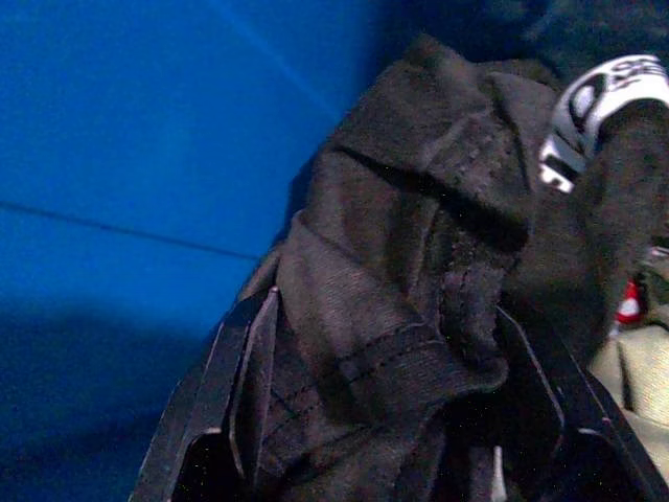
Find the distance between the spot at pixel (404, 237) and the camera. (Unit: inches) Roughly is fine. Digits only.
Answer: 4
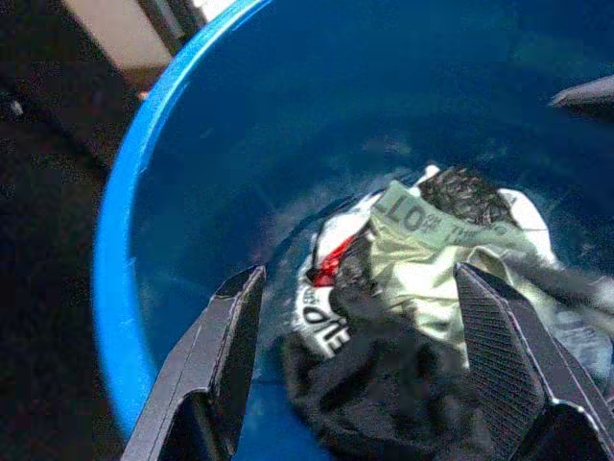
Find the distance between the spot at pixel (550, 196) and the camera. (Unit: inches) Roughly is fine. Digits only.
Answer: 13
